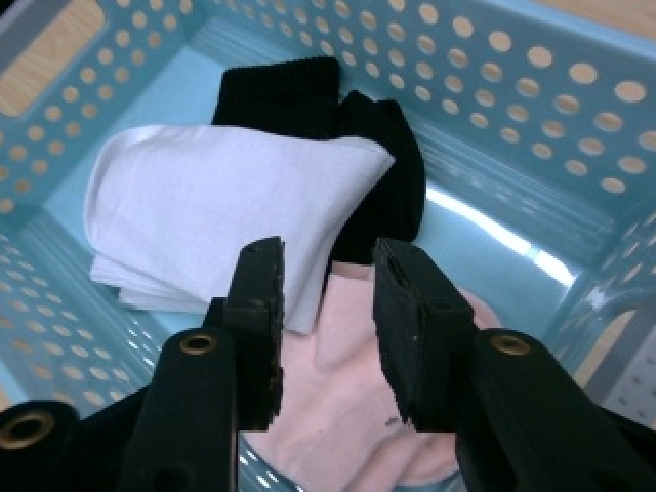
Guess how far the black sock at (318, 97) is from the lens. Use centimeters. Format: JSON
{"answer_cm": 23.2}
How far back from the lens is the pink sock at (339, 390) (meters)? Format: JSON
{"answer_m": 0.184}
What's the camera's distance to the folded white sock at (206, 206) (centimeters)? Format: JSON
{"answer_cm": 19.8}
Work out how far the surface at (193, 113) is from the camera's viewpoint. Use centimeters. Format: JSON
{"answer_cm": 26.8}
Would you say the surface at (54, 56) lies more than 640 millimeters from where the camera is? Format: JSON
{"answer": false}
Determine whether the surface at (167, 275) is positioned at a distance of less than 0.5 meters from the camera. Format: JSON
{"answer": true}
